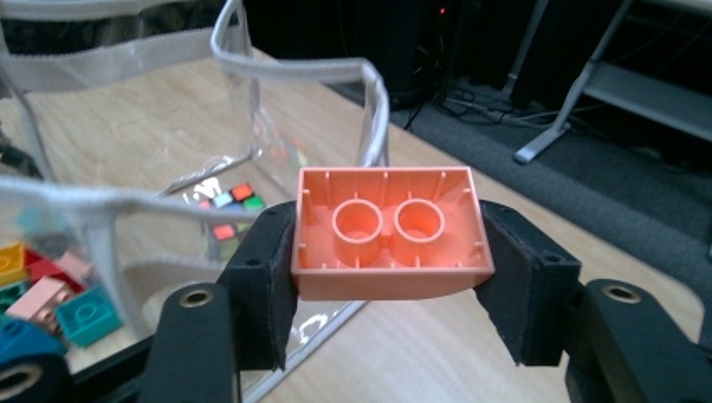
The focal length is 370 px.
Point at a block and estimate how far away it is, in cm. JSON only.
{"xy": [88, 318], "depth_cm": 27.1}
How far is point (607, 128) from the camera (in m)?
1.895
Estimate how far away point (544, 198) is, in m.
1.504
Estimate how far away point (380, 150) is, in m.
0.163
